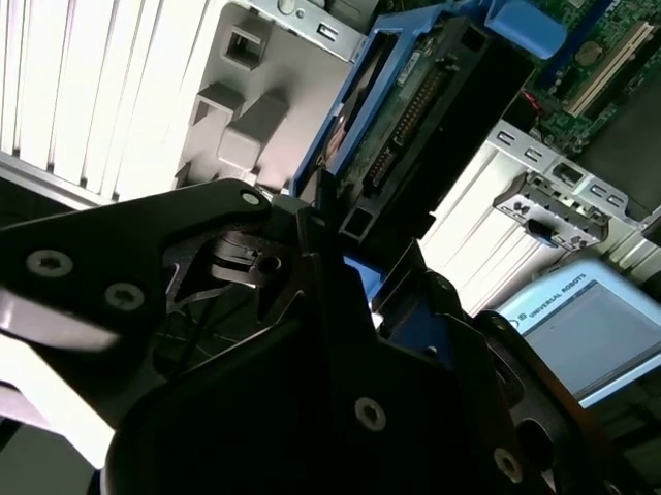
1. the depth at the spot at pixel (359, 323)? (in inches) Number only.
3.4
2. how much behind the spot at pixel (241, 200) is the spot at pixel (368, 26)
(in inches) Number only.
5.1
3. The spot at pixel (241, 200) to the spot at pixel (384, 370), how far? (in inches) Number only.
2.3
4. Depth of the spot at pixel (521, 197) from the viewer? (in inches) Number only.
12.3
